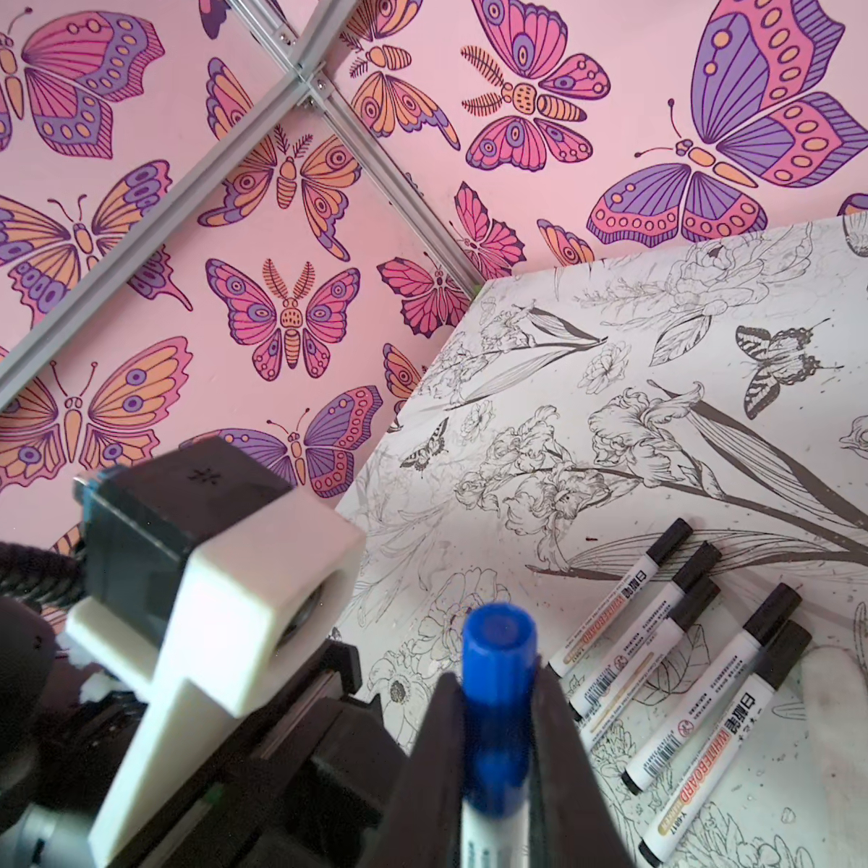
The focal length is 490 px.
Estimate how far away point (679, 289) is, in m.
0.501
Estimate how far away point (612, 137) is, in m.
0.510
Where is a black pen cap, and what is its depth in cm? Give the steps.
Location: (695, 601)
Edge pixels: (676, 623), (714, 583)
Size in pixels = √((714 − 676)² + (623 − 583)²) = 55 px
Physical size ≈ 3.3 cm
Depth = focal length × physical size / size in pixels = 490 × 3.3 / 55 = 29.4 cm
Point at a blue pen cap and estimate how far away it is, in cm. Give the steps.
Location: (498, 637)
Edge pixels: (465, 709), (529, 709)
Size in pixels = 529 − 465 = 64 px
Physical size ≈ 1.1 cm
Depth = focal length × physical size / size in pixels = 490 × 1.1 / 64 = 8.4 cm
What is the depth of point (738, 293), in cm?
44.4
